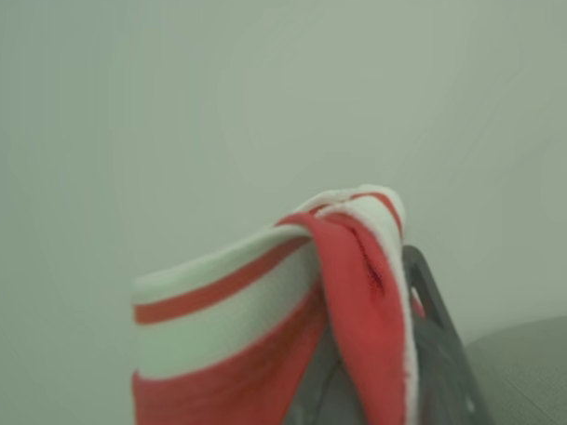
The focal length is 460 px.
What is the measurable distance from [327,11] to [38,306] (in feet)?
1.553

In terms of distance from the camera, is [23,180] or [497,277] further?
[497,277]

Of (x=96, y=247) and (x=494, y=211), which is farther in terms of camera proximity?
(x=494, y=211)

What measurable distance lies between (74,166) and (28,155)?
41mm

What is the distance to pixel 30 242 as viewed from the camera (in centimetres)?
55.0

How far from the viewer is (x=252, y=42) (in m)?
0.540

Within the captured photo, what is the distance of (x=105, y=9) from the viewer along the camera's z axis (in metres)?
0.501

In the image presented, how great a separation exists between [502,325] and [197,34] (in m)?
0.669

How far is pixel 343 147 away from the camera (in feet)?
1.977

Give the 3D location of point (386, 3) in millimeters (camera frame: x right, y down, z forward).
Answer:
(125, -256, 555)

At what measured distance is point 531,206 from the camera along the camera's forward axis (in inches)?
27.76

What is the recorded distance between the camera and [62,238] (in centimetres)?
55.7

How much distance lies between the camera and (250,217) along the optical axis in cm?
59.9

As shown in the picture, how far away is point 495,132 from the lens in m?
0.645

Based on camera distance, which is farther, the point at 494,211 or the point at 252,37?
the point at 494,211

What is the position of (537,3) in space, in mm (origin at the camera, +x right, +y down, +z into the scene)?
(350, -296, 591)

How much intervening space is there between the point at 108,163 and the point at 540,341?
672 millimetres

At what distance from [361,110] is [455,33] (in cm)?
16.4

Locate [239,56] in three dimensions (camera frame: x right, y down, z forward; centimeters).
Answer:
(-4.6, -17.5, 54.2)

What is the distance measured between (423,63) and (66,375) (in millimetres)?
596

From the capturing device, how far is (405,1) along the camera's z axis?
1.833 ft
